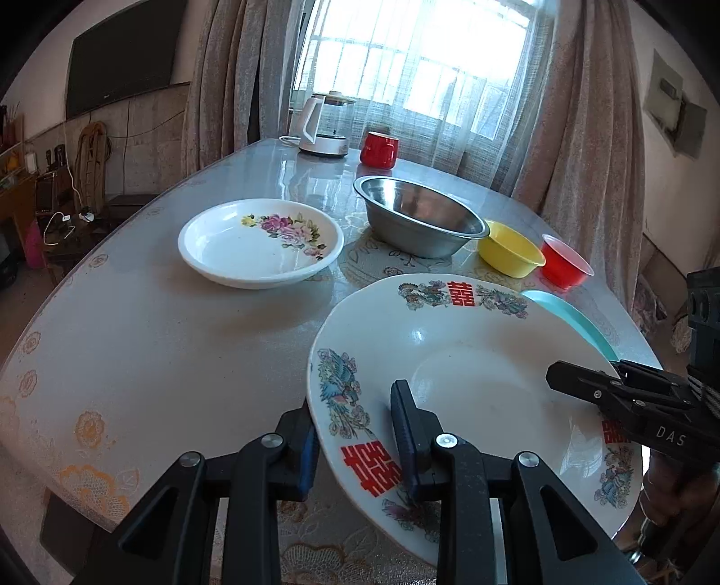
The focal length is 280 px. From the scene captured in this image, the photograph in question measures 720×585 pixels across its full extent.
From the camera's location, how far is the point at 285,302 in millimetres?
207

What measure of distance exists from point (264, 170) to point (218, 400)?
0.456m

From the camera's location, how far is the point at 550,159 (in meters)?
0.793

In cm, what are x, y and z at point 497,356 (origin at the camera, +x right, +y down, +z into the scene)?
(9.3, 2.8, 16.5)

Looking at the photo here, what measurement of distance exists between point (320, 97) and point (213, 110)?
0.672 metres

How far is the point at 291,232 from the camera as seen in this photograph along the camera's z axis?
27.5 centimetres

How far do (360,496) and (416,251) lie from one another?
0.868 feet

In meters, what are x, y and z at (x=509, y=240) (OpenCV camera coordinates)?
(0.237, -0.116, 0.375)

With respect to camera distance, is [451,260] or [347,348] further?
[451,260]

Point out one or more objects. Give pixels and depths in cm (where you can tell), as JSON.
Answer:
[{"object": "glass-topped table", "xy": [158, 338]}, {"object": "red bowl", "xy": [565, 268], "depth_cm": 33.7}, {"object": "white kettle", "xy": [324, 126], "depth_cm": 62.3}, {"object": "yellow bowl", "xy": [511, 250]}, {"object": "steel bowl", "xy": [419, 221]}, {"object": "red mug", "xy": [378, 149], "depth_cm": 56.6}]

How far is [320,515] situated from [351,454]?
6.1 centimetres

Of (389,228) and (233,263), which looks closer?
(233,263)

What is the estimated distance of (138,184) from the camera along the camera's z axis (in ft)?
3.404

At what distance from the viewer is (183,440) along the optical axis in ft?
0.374

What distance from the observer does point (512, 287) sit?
0.314 metres

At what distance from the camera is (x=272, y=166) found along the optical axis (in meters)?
0.478

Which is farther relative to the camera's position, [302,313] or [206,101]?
[206,101]

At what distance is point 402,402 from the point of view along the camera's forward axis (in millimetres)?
95
